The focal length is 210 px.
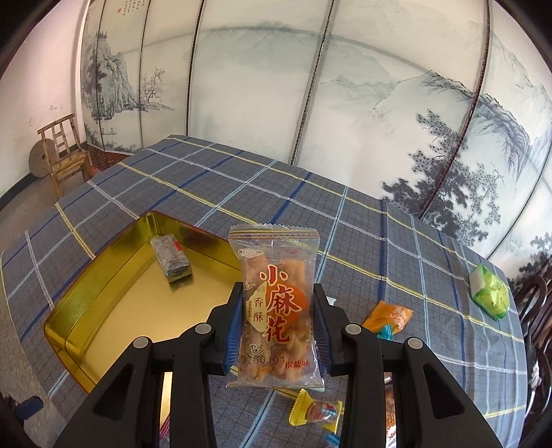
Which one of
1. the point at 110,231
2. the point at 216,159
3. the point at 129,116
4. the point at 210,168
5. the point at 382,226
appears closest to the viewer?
the point at 110,231

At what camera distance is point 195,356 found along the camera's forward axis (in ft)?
0.195

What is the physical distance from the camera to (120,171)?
415 millimetres

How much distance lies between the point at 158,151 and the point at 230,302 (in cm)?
59.9

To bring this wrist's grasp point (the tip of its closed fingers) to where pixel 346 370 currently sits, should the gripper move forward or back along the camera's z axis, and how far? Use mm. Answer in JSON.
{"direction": "back", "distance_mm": 66}

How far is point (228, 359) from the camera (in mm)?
67

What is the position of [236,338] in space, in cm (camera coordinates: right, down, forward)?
(-1.8, 4.5, 8.2)

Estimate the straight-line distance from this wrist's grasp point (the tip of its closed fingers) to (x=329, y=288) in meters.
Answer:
0.183

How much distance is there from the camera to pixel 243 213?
0.380 meters

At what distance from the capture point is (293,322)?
0.099m

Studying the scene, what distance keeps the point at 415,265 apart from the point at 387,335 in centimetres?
21.5

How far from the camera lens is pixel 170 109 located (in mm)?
777

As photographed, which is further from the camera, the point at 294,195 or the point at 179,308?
the point at 294,195

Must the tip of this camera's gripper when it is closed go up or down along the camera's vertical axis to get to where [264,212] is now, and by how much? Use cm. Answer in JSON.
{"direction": "up", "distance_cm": 7.6}

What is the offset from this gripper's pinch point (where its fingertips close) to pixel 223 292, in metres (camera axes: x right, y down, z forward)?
(-0.070, 0.038, 0.127)

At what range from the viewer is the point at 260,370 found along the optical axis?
0.299 feet

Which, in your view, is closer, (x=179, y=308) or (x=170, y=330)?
(x=170, y=330)

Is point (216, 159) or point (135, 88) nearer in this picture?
point (216, 159)

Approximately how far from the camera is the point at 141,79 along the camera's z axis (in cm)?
75.3

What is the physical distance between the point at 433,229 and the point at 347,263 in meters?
0.374

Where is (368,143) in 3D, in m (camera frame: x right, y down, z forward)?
(0.288, -0.284, 0.578)

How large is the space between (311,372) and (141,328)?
208 mm

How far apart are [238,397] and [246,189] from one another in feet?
1.235

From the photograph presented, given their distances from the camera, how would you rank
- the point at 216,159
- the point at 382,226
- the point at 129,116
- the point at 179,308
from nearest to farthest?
the point at 179,308 → the point at 382,226 → the point at 216,159 → the point at 129,116

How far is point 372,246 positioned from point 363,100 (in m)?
0.446

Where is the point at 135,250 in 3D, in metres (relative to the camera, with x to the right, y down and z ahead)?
(-0.208, 0.025, 0.262)

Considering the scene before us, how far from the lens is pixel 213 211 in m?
0.368
